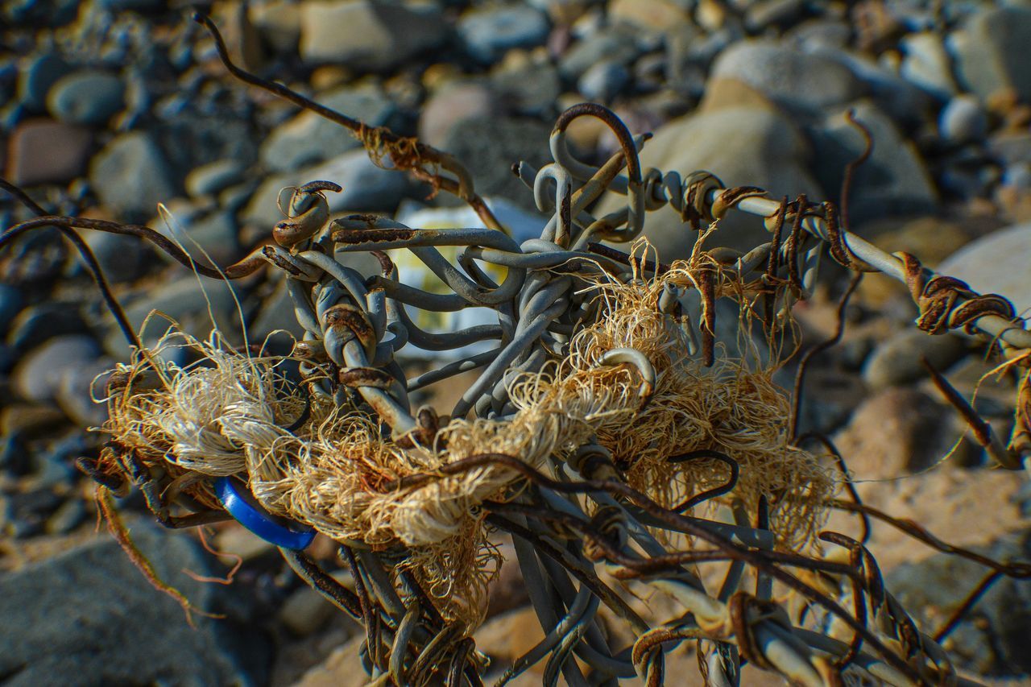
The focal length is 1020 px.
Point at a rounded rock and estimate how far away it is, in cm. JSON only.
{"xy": [85, 98], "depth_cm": 103.2}
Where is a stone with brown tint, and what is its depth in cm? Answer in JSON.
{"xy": [47, 151], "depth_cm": 99.2}
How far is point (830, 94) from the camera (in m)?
0.936
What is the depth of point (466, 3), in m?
1.235
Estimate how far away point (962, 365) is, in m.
0.665
